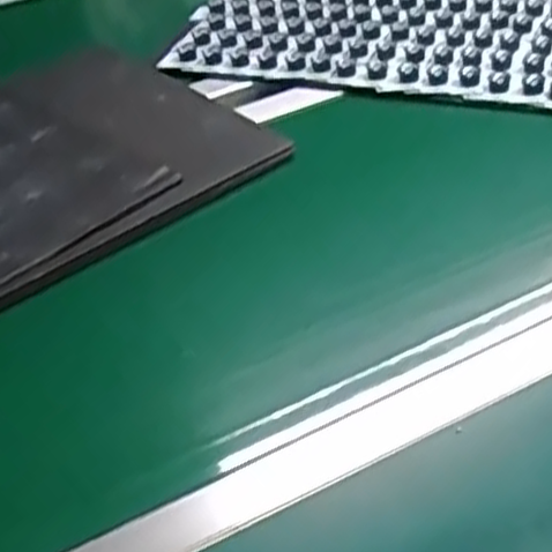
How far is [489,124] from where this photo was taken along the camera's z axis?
2.800 feet

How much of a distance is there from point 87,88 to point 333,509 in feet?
1.955

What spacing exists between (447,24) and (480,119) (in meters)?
0.164

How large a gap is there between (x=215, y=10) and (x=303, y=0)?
0.349ft

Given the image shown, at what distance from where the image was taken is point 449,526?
1.549 ft

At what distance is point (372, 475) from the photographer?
19.98 inches

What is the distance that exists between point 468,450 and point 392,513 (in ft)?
0.213

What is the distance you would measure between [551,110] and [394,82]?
16.0 cm

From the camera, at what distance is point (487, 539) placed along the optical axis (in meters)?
0.461

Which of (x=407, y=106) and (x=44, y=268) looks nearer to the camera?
(x=44, y=268)

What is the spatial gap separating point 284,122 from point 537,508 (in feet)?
1.700

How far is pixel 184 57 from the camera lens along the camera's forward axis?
3.236ft

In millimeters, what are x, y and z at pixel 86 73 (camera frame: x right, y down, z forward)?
(-201, -212, 962)

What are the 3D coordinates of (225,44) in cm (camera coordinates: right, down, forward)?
(-5.4, -25.3, 99.7)

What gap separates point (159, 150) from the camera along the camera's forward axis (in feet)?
2.770

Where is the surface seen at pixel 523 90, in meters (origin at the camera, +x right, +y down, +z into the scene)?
(0.243, -0.179, 0.853)

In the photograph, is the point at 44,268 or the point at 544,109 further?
the point at 544,109

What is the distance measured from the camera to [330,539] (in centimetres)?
47.8

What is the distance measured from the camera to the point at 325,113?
2.908ft

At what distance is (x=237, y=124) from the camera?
0.869 metres
